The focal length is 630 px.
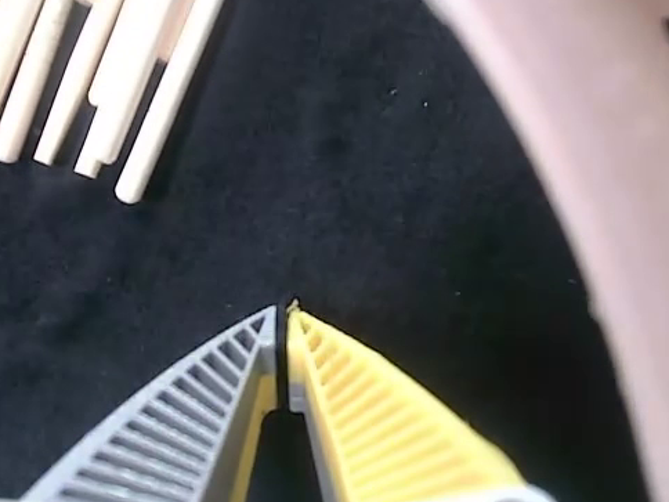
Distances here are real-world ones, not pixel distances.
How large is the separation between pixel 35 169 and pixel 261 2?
7.2cm

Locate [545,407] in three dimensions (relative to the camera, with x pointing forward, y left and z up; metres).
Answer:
(0.150, -0.049, -0.036)

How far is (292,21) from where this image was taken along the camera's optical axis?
0.153 metres

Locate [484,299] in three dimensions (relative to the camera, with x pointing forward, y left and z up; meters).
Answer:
(0.150, -0.035, -0.011)

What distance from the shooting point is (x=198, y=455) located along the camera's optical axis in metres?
0.092

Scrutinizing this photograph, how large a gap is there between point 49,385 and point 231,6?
4.15 inches

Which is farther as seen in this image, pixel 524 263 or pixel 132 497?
pixel 524 263

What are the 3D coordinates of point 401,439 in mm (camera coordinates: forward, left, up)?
(93, -10, -27)

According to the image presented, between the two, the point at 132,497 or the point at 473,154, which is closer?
the point at 132,497

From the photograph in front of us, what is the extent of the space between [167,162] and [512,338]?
0.094 m

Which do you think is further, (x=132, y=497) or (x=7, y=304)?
(x=7, y=304)

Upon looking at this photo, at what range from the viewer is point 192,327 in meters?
0.155

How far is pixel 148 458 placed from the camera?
9.0 cm

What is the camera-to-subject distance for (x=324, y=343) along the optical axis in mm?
120

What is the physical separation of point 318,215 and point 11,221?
0.260 feet

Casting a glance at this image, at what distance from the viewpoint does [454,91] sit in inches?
5.94

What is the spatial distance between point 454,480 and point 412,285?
70mm

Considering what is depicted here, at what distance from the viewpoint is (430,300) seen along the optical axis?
15.1 centimetres

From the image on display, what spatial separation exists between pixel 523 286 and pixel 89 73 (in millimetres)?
119

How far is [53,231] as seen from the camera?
158mm

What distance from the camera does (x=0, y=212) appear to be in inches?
6.27
